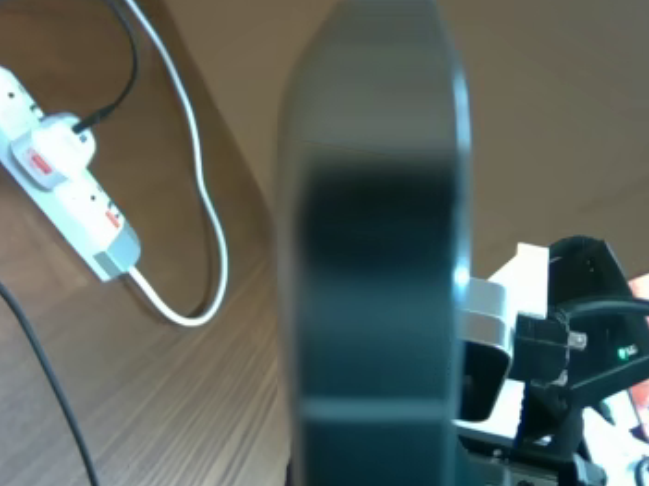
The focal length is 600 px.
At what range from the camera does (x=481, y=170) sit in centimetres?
87.3

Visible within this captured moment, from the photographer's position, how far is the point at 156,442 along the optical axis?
1.846ft

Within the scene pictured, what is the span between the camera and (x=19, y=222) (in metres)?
0.518

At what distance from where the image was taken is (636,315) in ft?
0.756

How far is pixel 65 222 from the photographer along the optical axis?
0.549m

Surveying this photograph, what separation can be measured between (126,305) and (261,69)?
0.449 metres

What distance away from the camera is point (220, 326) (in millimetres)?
726

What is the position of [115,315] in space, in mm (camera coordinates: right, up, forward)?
(-189, -66, 576)

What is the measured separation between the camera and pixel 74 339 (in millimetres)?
524

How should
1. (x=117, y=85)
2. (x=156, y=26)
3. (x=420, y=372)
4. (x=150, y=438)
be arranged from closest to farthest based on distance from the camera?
(x=420, y=372) < (x=150, y=438) < (x=117, y=85) < (x=156, y=26)

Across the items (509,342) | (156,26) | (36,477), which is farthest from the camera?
(156,26)

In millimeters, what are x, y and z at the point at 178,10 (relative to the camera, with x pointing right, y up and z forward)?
(-209, 339, 897)

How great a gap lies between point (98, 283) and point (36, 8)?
0.293 m

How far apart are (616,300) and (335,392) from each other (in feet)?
0.705

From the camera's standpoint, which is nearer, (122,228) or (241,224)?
(122,228)

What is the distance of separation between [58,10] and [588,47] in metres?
0.660

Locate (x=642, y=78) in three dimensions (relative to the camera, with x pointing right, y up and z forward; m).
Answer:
(0.447, 0.232, 0.792)

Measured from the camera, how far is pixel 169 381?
2.000 ft

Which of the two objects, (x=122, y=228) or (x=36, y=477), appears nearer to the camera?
(x=36, y=477)

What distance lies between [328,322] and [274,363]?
0.772 metres

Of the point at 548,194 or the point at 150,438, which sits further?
the point at 548,194

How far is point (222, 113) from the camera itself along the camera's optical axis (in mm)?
938

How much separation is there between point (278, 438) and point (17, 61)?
1.621 ft
